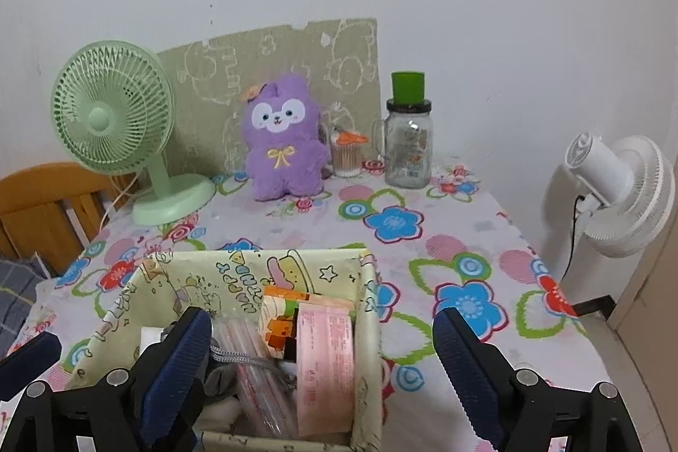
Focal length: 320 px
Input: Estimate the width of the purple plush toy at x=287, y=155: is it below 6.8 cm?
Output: No
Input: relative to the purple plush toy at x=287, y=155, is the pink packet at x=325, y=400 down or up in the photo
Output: down
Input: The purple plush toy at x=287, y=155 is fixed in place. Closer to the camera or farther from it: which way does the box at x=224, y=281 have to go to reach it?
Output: farther
